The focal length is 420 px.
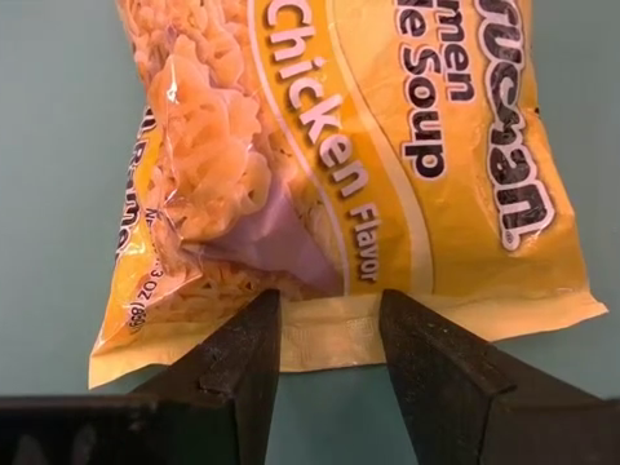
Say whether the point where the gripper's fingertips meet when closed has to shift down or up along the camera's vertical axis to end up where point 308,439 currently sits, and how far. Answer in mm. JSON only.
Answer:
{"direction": "down", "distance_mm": 29}

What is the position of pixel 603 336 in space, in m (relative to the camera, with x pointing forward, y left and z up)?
(0.108, -0.075, -0.027)

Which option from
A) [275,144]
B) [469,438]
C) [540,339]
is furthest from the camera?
[540,339]

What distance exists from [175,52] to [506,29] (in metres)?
0.073

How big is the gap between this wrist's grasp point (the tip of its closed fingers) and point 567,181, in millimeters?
78

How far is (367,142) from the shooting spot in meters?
0.085

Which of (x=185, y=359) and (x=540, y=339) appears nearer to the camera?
(x=185, y=359)

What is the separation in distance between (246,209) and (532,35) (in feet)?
0.394

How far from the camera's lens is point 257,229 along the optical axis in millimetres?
85

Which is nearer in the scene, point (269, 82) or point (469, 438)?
point (469, 438)

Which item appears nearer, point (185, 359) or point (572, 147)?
point (185, 359)

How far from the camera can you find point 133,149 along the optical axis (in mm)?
111

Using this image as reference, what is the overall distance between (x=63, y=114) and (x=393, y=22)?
0.327 ft

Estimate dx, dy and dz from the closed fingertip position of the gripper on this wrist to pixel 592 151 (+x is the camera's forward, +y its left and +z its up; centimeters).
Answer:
(1.7, -7.8, 4.4)

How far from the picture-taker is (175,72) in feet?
0.291

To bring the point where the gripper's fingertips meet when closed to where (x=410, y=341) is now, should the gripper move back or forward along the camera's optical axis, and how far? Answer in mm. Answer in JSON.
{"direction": "back", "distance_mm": 24}

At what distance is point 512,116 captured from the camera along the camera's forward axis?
9.5cm

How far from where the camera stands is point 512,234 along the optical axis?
0.302 ft

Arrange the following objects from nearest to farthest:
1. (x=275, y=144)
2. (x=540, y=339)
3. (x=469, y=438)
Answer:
(x=469, y=438)
(x=275, y=144)
(x=540, y=339)

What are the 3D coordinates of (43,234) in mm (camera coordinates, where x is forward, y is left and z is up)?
(111, 73, -1)

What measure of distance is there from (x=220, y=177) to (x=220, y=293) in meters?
0.028

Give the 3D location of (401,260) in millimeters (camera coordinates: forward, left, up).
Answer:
(94, -20, -6)

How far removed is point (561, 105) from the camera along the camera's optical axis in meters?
0.132

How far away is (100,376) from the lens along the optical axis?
3.89 inches

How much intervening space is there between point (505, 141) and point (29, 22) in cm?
15.2

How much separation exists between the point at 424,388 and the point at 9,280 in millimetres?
106

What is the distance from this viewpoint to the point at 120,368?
0.100 metres
